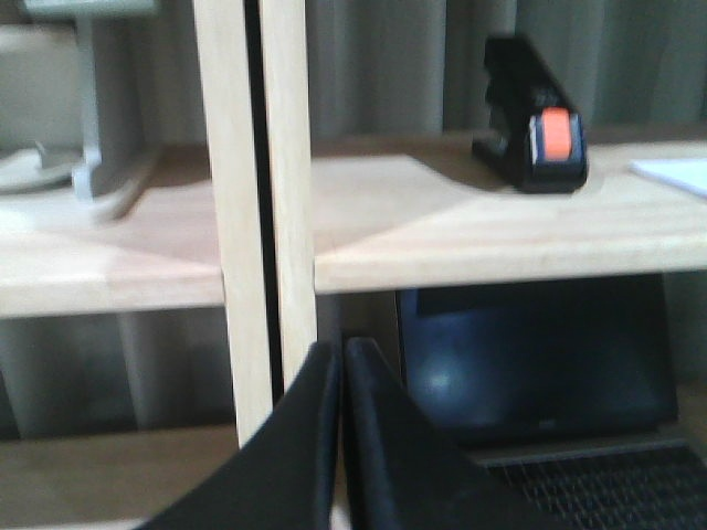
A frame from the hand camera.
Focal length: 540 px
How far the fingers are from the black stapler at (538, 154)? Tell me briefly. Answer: 10.8 in away.
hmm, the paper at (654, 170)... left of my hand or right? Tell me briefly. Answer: Right, that's it.
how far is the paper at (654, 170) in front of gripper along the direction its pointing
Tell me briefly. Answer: About 10.9 in along the axis.
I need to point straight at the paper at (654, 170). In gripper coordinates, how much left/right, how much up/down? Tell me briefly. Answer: Go 9.1 in to the right and 1.0 in down.
